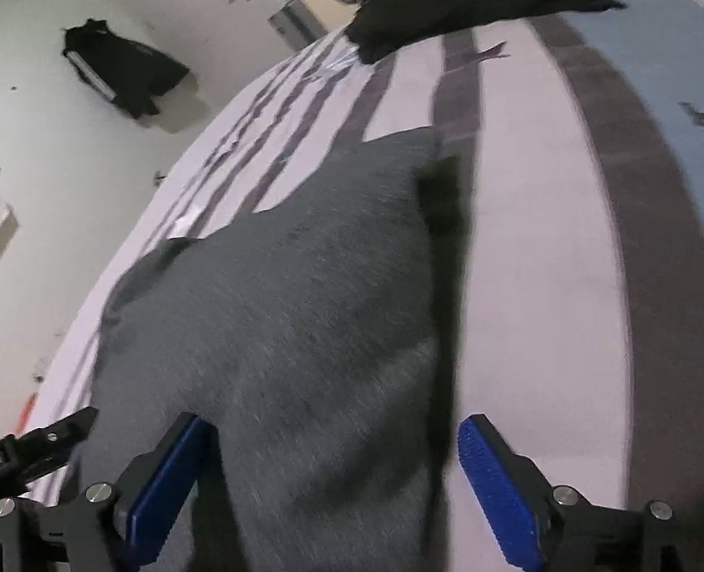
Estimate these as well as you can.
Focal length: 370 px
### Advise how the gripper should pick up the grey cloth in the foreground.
Pinch a raised fold of the cloth gently and lift it slowly so it doesn't drag the striped fabric beneath.

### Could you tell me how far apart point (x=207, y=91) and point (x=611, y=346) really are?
Around 2.828 meters.

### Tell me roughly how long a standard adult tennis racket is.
About 27 inches (69 cm)

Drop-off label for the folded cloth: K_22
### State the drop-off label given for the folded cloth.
The drop-off label for the folded cloth is K_22.

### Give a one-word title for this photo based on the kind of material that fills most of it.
Fabric

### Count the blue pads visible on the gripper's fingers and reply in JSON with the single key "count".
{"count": 2}

